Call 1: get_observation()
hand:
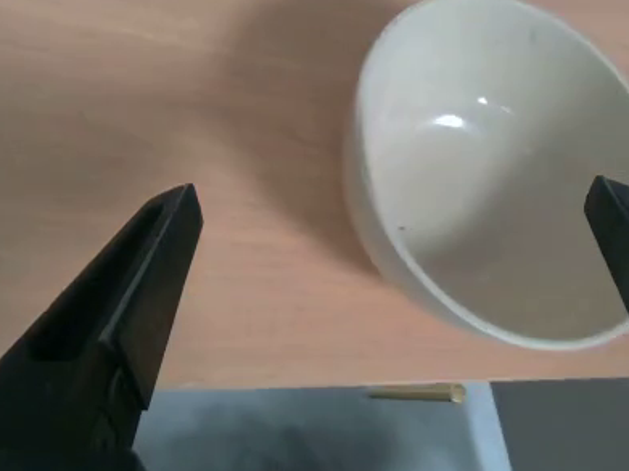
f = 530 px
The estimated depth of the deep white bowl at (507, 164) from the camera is 23.7 cm.
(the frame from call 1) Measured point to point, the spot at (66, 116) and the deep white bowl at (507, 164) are 18.2 cm apart.
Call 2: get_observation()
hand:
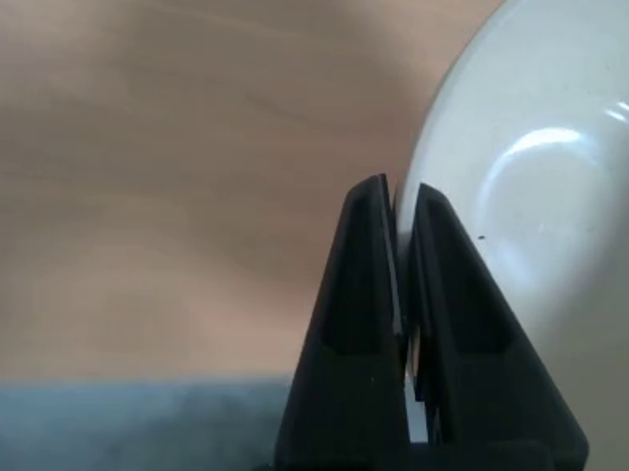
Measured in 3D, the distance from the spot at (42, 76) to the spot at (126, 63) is 2.6 cm.
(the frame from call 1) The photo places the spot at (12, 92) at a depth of 19.1 cm.
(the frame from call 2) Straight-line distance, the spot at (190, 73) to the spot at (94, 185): 5.4 cm.
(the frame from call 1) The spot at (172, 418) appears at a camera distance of 87.6 cm.
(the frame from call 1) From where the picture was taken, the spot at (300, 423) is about 93.2 cm away.
